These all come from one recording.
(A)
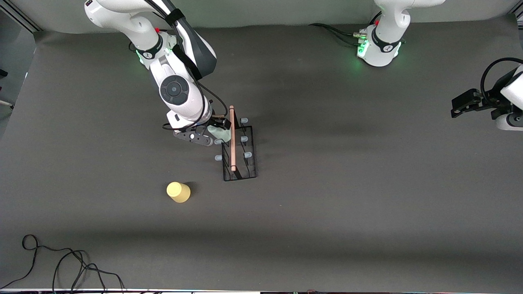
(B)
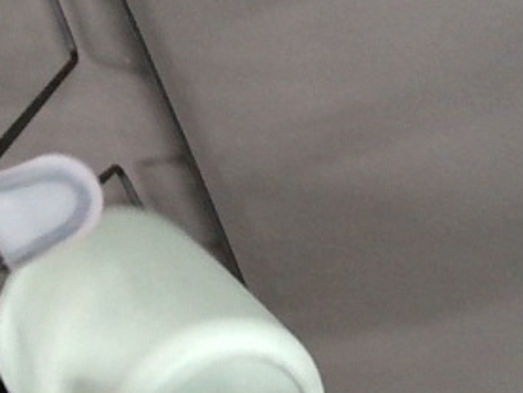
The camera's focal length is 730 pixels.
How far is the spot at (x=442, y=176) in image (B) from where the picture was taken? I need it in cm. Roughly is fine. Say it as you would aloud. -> thirty-two centimetres
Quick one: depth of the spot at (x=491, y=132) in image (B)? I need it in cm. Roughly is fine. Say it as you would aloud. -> thirty-one centimetres
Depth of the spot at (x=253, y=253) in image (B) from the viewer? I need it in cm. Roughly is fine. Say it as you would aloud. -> thirty-two centimetres
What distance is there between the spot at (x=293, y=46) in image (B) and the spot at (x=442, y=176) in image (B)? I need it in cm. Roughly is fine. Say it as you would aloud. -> nine centimetres
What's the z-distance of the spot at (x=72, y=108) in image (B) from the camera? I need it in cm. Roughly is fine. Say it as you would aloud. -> twenty-nine centimetres
